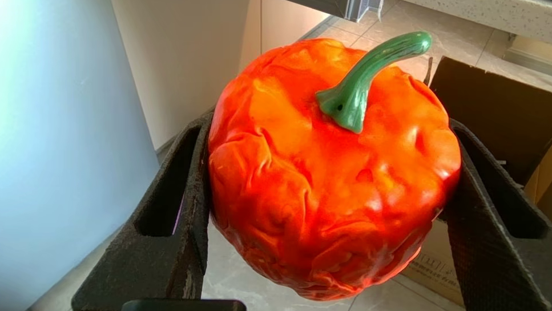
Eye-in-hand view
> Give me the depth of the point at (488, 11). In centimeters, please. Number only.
42.0
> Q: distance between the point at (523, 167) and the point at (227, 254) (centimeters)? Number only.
97.8
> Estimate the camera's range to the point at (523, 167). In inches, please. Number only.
44.8
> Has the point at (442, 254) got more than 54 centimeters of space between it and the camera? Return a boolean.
True
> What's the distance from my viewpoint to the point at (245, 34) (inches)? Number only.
51.5
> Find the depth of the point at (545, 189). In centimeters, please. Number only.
94.9
